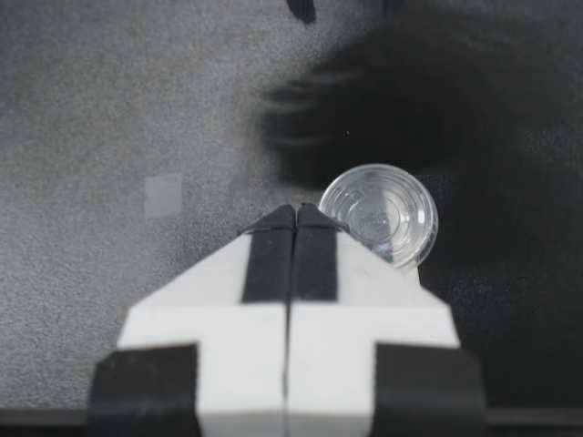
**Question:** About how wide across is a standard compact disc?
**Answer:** A standard compact disc is about 12 centimetres across.

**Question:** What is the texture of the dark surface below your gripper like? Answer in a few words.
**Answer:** Finely speckled and grainy

**Question:** How much is the distance from the point at (133,186) to the cup at (380,216) in cm?
**Answer:** Between the point at (133,186) and the cup at (380,216), the distance is 12.3 centimetres.

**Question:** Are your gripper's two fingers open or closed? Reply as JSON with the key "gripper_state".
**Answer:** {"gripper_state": "closed"}

**Question:** Camera distance of the cup at (380,216) in cm?
**Answer:** Relative to the camera, the cup at (380,216) sits at a depth of 24.9 centimetres.

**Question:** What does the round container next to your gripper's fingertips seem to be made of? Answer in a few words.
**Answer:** Clear plastic or glass

